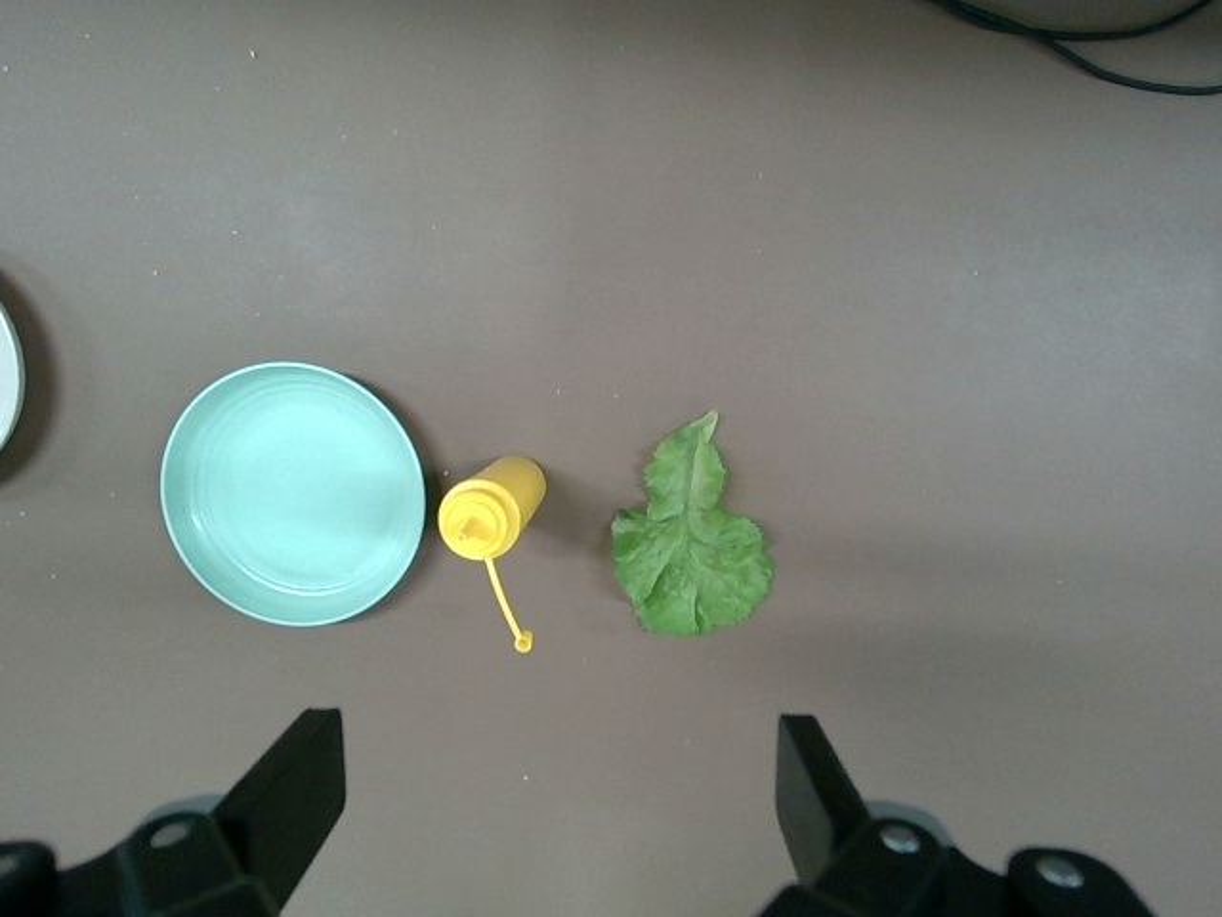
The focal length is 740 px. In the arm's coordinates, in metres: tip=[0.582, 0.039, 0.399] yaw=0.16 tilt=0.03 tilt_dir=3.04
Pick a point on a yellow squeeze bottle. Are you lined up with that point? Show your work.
Yellow squeeze bottle: pixel (489, 507)
Where the gripper would land: (612, 483)
Error right in the picture ~ -0.064 m
Error up in the picture ~ 0.008 m, ignoring height (the point only appears below the landing spot because of the viewpoint)
Picture right, in the arm's axes = (cos(yaw), sin(yaw)) = (cos(0.16), sin(0.16)) = (0.987, 0.159)
Picture up, in the arm's axes = (-sin(yaw), cos(yaw)) = (-0.159, 0.987)
Move = error right * picture right + error up * picture up = -0.064 * (0.987, 0.159) + 0.008 * (-0.159, 0.987) = (-0.064, -0.002) m
New position = tip + move = (0.582, 0.039) + (-0.064, -0.002) = (0.518, 0.037) m
Length of the move = sqrt((-0.064)**2 + (-0.002)**2) = 0.064 m
Lined up (within 0.02 m)? 0.064 >= 0.02, so no
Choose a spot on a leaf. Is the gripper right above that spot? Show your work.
Leaf: pixel (694, 564)
Where the gripper would land: (612, 483)
Error right in the picture ~ 0.061 m
Error up in the picture ~ -0.062 m
Picture right, in the arm's axes = (cos(yaw), sin(yaw)) = (cos(0.16), sin(0.16)) = (0.987, 0.159)
Picture up, in the arm's axes = (-sin(yaw), cos(yaw)) = (-0.159, 0.987)
Move = error right * picture right + error up * picture up = 0.061 * (0.987, 0.159) + (-0.062) * (-0.159, 0.987) = (0.070, -0.051) m
New position = tip + move = (0.582, 0.039) + (0.070, -0.051) = (0.652, -0.012) m
Length of the move = sqrt(0.070**2 + (-0.051)**2) = 0.087 m
Lined up (within 0.02 m)? 0.087 >= 0.02, so no
